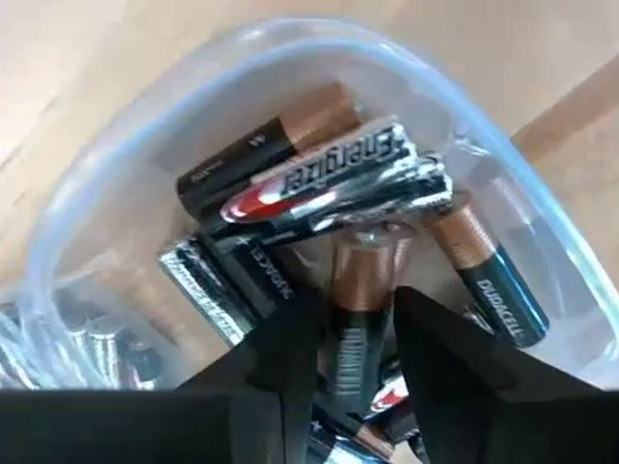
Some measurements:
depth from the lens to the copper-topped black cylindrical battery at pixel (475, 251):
103 mm.
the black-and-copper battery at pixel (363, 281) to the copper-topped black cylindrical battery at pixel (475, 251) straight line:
29 mm.
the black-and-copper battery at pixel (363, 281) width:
14 mm.
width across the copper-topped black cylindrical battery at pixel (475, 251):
13 mm.
